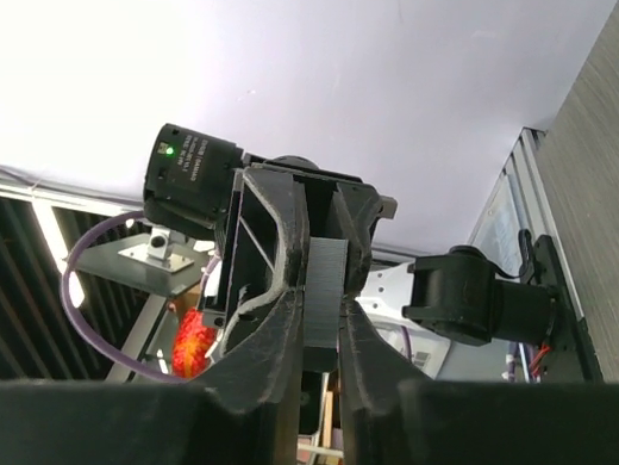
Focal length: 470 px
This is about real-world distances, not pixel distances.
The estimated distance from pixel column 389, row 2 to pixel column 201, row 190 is 16.6 inches.
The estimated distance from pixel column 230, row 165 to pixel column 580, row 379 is 13.7 inches.
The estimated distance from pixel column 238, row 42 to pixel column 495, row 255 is 18.6 inches.
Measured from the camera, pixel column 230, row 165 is 11.4 inches away.
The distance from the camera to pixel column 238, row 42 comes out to 25.4 inches.
